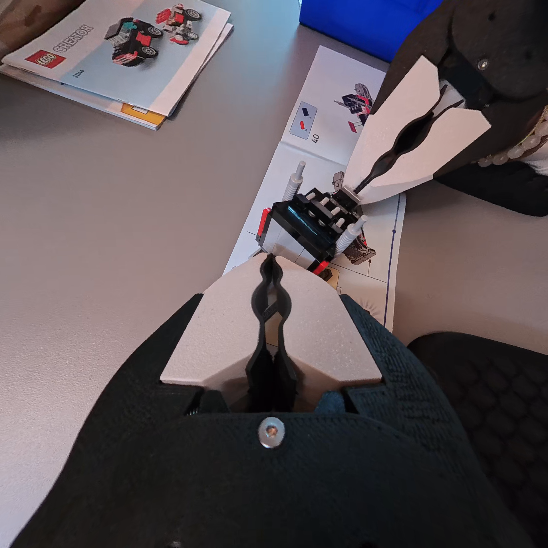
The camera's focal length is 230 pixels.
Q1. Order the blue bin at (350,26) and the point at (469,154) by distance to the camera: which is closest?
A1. the point at (469,154)

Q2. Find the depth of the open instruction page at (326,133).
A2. ~231 millimetres

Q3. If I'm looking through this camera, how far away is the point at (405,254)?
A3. ~194 millimetres

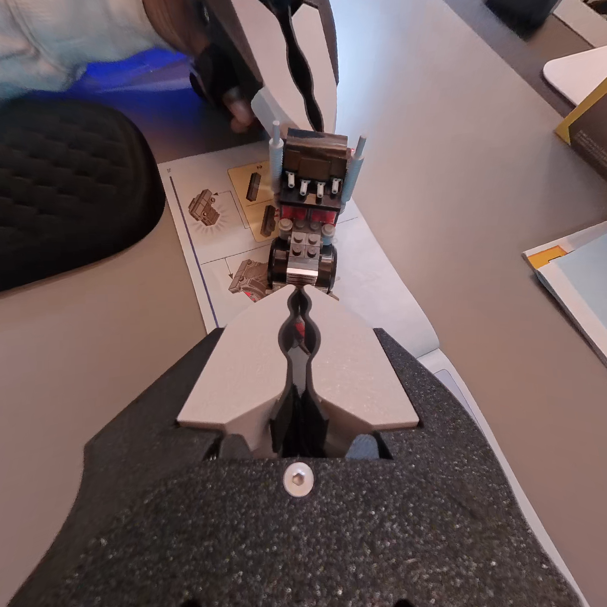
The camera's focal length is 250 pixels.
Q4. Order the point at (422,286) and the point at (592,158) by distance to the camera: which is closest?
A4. the point at (422,286)

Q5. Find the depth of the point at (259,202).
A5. ~184 millimetres

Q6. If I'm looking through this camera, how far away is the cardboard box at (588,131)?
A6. ~217 millimetres

